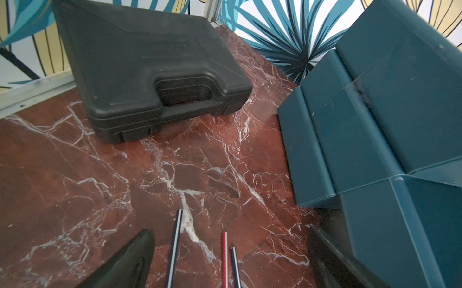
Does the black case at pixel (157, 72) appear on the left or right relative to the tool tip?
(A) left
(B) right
(A)
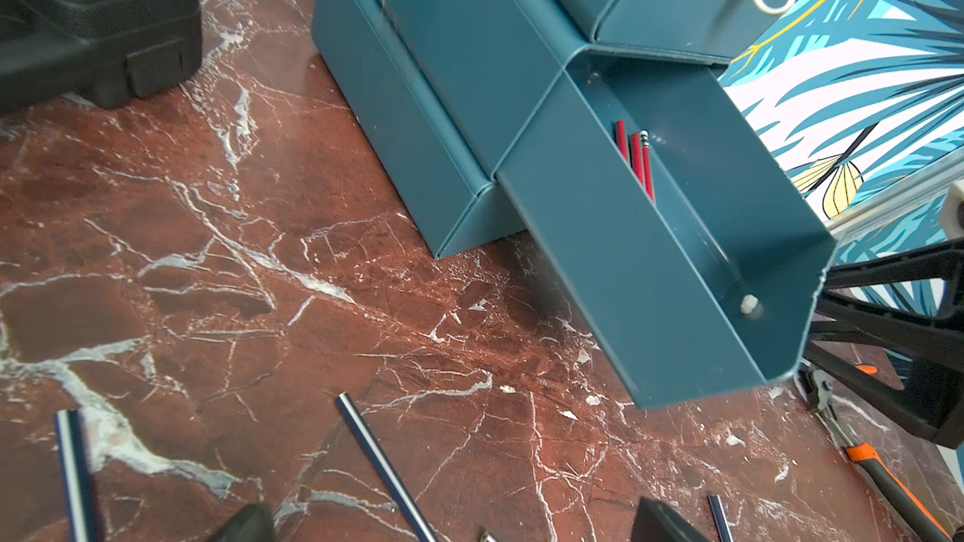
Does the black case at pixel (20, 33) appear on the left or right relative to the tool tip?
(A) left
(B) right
(A)
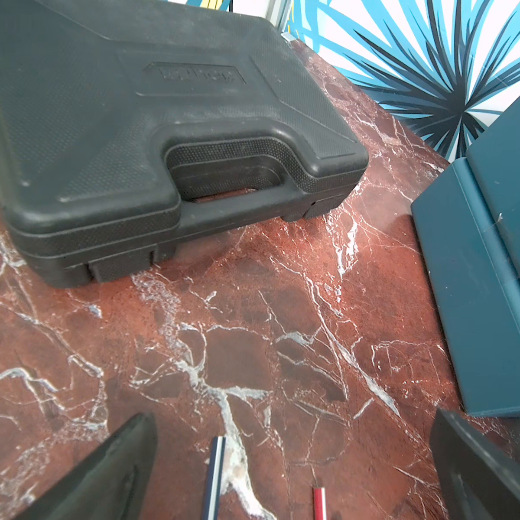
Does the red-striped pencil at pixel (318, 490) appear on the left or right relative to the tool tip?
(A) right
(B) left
(A)
